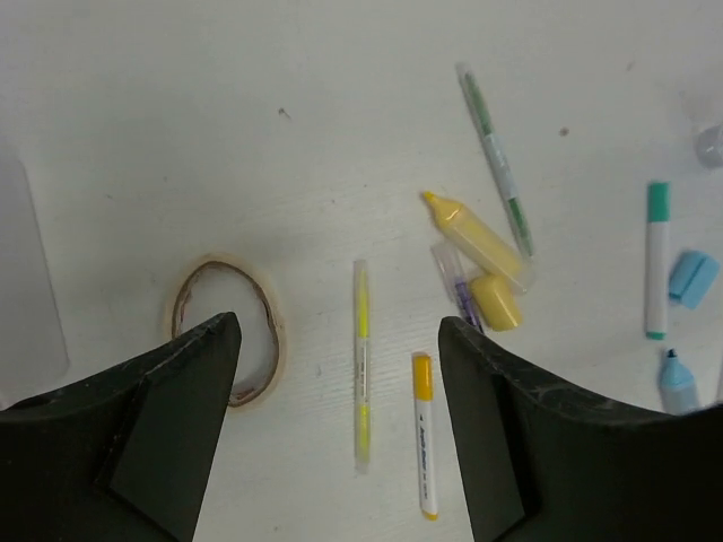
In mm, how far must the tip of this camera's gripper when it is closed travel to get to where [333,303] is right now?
163

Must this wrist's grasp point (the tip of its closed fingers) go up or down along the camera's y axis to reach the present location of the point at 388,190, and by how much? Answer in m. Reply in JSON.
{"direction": "up", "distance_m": 0.077}

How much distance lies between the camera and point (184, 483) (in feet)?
0.340

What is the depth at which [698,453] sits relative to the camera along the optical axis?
0.041m

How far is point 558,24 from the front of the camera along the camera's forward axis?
12.73 inches

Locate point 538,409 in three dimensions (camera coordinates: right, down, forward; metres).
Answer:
(0.030, 0.021, 0.070)

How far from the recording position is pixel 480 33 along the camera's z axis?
31.5 centimetres

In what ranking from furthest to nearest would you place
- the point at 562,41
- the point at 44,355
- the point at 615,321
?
1. the point at 615,321
2. the point at 562,41
3. the point at 44,355

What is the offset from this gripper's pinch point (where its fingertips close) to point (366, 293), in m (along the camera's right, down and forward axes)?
(0.015, -0.004, 0.165)

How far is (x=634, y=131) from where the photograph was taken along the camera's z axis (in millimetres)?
339

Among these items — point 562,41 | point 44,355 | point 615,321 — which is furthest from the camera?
point 615,321

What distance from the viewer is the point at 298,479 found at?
1.041ft

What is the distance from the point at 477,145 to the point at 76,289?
29.2 centimetres

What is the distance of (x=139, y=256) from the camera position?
29.1 cm

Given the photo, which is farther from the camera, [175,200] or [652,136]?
[652,136]

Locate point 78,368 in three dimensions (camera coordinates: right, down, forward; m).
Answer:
(-0.181, 0.062, 0.290)

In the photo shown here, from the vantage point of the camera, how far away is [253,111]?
0.295m

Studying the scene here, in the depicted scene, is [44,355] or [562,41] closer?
[44,355]

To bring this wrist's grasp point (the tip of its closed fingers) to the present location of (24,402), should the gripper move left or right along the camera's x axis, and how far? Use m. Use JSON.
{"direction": "left", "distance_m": 0.054}

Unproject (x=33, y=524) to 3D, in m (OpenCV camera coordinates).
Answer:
(-0.044, 0.035, 0.061)

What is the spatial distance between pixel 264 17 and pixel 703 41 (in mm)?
335

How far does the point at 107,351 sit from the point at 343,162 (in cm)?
20.3

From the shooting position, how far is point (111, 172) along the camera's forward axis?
0.285m

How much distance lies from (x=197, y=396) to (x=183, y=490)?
0.071ft

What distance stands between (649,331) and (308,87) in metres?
0.319

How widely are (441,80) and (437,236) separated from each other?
0.110 metres

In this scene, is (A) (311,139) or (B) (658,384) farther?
(B) (658,384)
